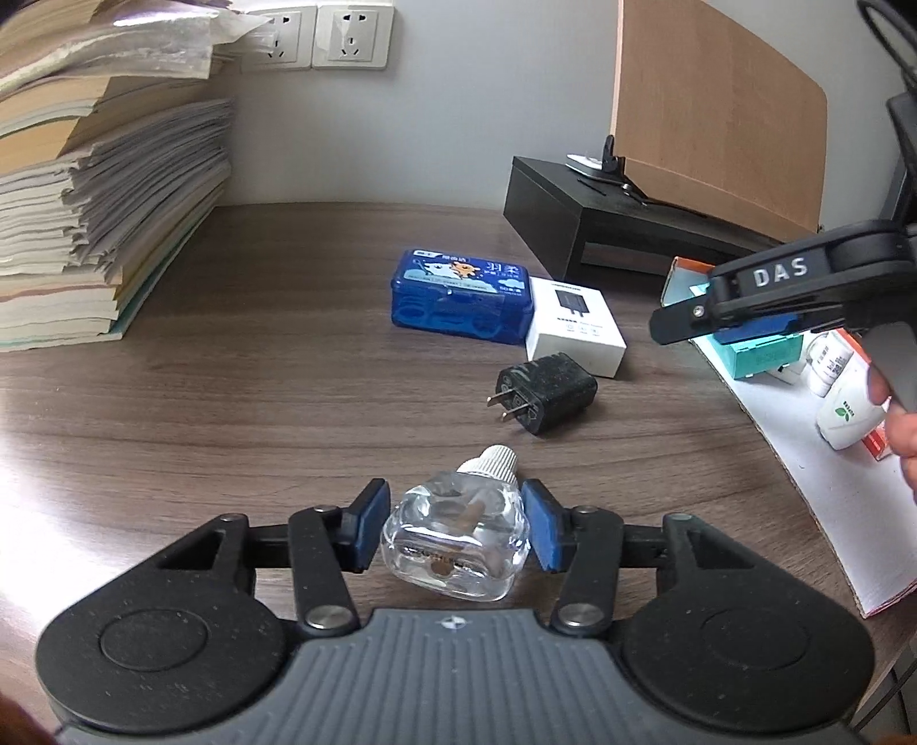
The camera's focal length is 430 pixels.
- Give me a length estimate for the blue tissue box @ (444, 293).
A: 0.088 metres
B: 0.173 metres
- A: 0.088 metres
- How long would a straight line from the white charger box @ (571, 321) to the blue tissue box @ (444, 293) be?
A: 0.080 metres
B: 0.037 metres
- A: 0.080 metres
